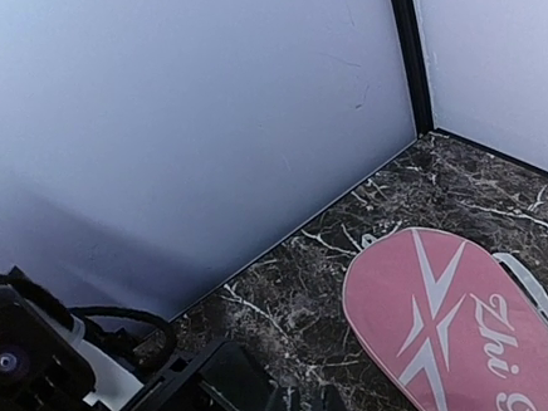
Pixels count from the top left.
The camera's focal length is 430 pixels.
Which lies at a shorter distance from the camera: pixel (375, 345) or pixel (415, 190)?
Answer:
pixel (375, 345)
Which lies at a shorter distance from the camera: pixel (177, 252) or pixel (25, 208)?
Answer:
pixel (25, 208)
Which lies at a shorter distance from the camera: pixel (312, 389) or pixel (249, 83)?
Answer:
pixel (312, 389)
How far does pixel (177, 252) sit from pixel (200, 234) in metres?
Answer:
0.048
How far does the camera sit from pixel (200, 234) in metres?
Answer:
0.704
